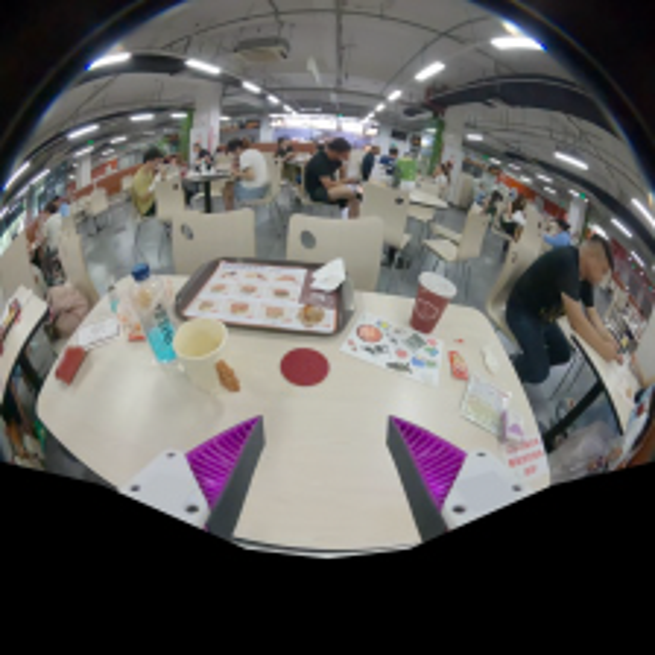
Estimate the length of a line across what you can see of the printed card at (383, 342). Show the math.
True span: about 20.6 cm
Endpoints: (351, 330), (439, 363)
Apparent span = sqrt((439 - 351)^2 + (363 - 330)^2) = 94 px
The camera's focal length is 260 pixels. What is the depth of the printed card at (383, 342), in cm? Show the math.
Depth = focal length * true span / apparent span = 260 * 20.6 / 94 = 57.0 cm
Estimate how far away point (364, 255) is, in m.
0.89
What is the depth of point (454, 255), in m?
1.84
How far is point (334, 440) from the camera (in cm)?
36.6
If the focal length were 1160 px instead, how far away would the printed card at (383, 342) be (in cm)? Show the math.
Depth = focal length * true span / apparent span = 1160 * 20.6 / 94 = 254.2 cm
